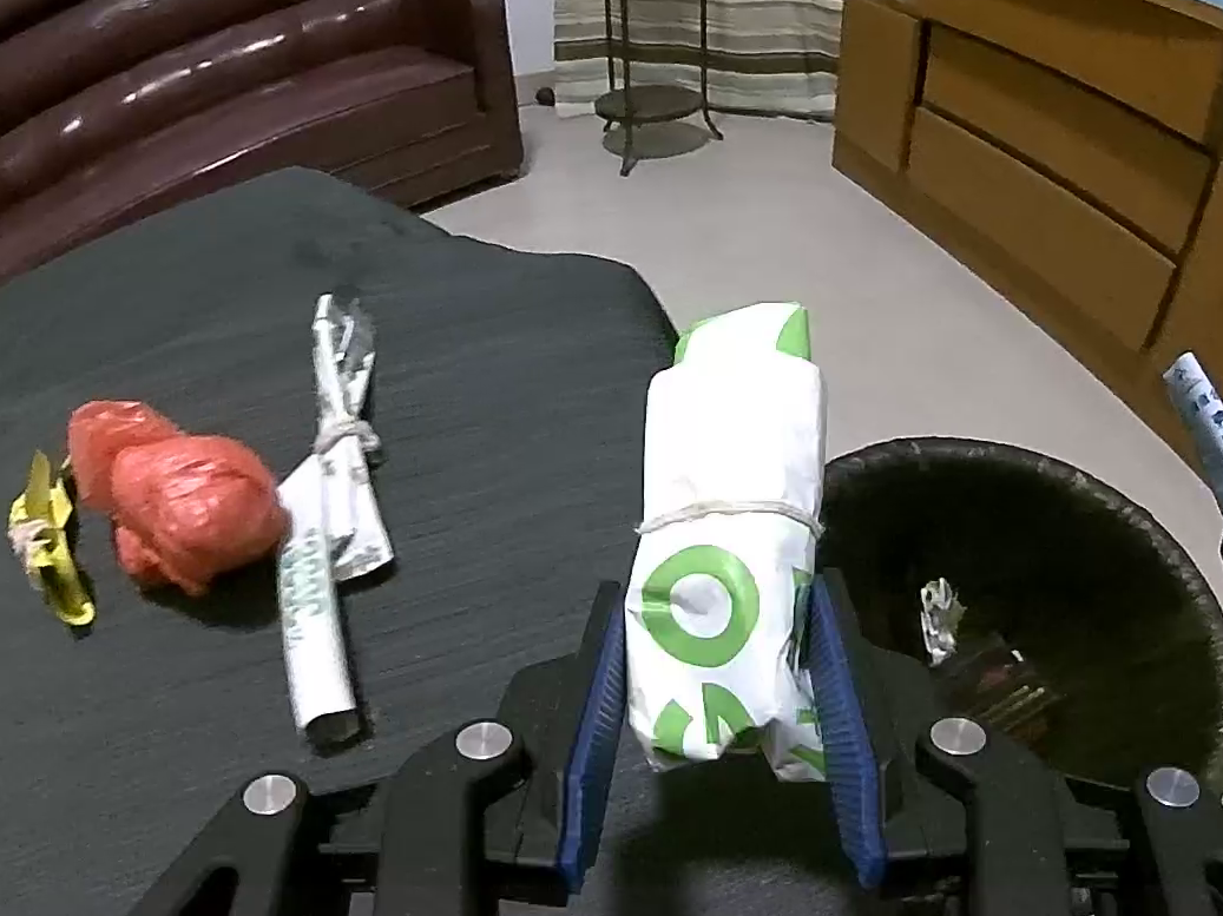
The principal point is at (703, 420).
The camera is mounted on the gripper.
Determine the 3D coordinates of the white tied paper roll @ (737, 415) in the camera frame, defined as x right, y down, z forward, and express them in centimeters. -> 0.3, -0.1, 12.1
